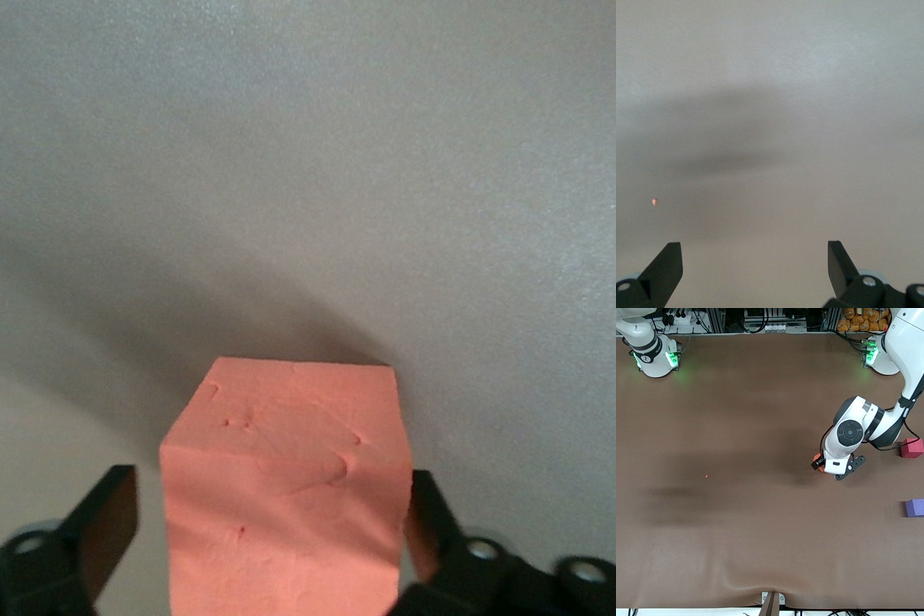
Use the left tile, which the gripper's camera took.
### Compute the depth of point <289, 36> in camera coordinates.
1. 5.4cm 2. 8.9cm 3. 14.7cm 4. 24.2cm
3

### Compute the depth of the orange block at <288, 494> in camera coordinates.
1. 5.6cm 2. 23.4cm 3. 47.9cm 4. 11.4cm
4

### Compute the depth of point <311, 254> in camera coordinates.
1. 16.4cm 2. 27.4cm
1

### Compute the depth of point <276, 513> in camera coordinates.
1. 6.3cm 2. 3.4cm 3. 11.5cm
3

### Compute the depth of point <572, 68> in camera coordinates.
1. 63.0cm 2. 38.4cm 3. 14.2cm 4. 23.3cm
3

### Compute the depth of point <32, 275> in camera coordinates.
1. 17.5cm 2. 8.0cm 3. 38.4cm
1

